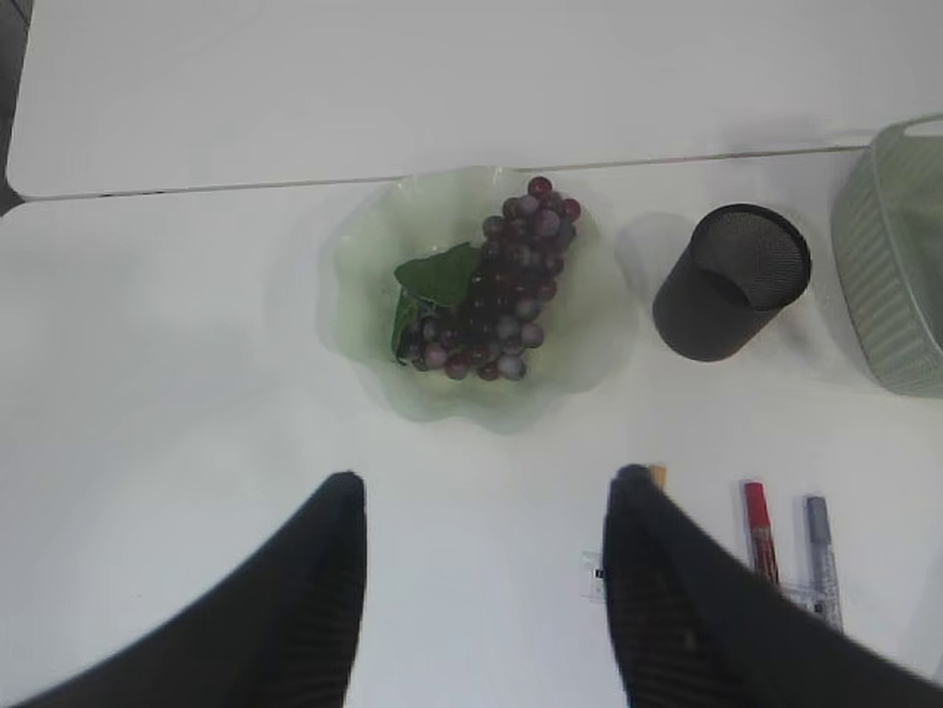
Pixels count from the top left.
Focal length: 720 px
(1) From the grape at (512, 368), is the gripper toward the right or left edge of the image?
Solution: left
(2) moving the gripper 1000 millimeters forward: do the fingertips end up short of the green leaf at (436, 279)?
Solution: no
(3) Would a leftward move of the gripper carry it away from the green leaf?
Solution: no
